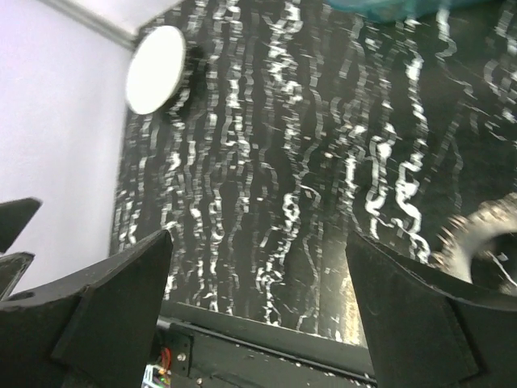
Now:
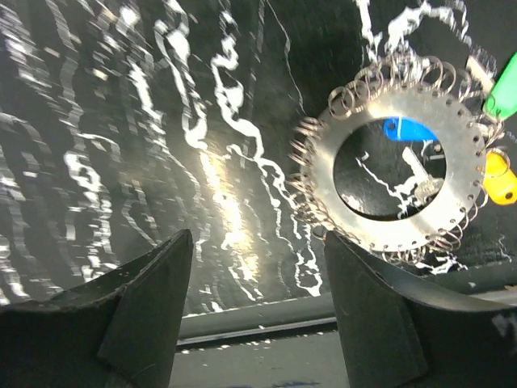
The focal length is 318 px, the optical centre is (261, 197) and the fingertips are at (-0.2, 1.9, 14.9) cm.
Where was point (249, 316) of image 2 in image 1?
[359, 361]
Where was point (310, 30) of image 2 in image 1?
[478, 161]
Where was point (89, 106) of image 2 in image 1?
[313, 170]
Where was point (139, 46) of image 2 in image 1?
[358, 146]
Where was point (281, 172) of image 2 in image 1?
[428, 248]
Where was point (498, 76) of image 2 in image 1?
out of view
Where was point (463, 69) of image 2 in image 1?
out of view
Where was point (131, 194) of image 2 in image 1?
[314, 230]
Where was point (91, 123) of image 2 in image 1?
[310, 180]
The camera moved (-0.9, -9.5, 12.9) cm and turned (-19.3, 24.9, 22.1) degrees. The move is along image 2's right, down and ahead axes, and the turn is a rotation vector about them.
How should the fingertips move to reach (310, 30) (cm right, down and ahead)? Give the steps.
In image 1: (478, 161)
Lens distortion: small, but the point shifts too little to triangulate reliably
Depth by eye ≈ 23.9 cm
Right of the camera = (x - centre x) · depth / focal length = (310 - 261) · 23.9 / 318 = 3.7 cm
Down from the camera = (y - centre y) · depth / focal length = (30 - 197) · 23.9 / 318 = -12.6 cm
From the fingertips = (right, down, depth) - fingertips = (3.7, -12.6, 23.9) - (-0.2, 1.9, 14.9) = (3.9, -14.5, 9.0) cm
Between the fingers? no
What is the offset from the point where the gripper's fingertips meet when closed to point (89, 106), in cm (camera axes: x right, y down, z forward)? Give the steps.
In image 1: (313, 170)
Lens distortion: small
With the camera's turn undone = (313, 170) rotated by (19.3, -24.9, -22.1) degrees = (133, 61)
Disparity in y = 61 - 106 = -45 px
Pixels from centre = 61 - 197 = -136 px
Depth = (focal length · move down - pixels from centre · move ahead) / disparity = (318 · (-9.5) - (-136) · 12.9) / (-45) = (-3021 - (-1754.4)) / (-45) = -1266.6 / (-45) = 28.1 cm
Right of the camera ≈ -15.4 cm
Down from the camera ≈ -8.2 cm
From the fingertips = (right, down, depth) - fingertips = (-15.4, -8.2, 28.1) - (-0.2, 1.9, 14.9) = (-15.2, -10.1, 13.2) cm
Between the fingers? no
